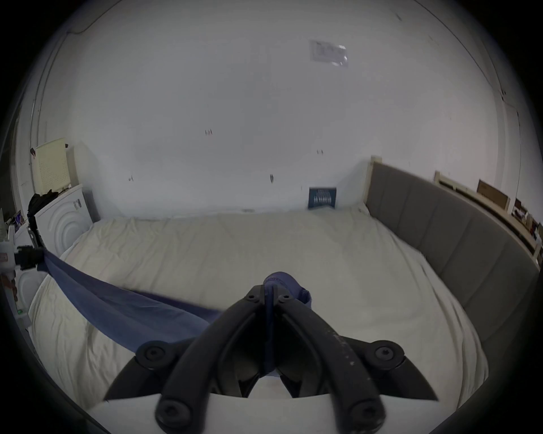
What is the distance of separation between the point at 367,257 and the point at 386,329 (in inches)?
10.91

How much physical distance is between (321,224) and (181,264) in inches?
24.48

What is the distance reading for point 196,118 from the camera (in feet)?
2.301

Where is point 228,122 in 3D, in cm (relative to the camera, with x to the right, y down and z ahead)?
(-22.7, -49.9, 73.0)

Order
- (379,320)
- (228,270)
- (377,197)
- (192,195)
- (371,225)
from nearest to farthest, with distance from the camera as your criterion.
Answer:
(379,320) → (228,270) → (371,225) → (377,197) → (192,195)

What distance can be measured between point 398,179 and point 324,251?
19.11 inches

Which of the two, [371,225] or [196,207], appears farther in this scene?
[196,207]

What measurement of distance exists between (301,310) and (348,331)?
34.0 centimetres

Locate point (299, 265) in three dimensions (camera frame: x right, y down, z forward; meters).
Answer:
(0.091, 0.155, 0.502)

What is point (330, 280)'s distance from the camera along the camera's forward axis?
434 millimetres

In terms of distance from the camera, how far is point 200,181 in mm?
863

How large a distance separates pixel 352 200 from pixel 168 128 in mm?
1211

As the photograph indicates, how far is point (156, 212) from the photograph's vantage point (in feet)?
3.042

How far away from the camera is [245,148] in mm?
799

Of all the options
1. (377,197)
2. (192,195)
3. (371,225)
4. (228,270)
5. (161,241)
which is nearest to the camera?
(228,270)

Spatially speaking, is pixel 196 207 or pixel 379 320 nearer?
pixel 379 320

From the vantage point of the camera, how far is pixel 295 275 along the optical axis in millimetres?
464

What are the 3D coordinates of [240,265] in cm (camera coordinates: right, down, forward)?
(-10.3, 15.8, 50.6)

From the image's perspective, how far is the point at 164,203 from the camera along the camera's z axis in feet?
2.962

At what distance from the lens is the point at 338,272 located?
45.5 centimetres

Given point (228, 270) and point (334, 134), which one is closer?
point (228, 270)

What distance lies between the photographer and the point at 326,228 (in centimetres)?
70.5

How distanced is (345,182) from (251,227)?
2.074ft
